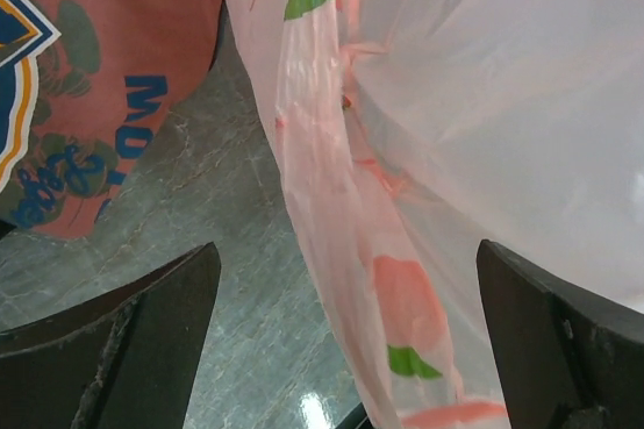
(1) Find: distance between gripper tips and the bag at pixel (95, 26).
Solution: 18.2 centimetres.
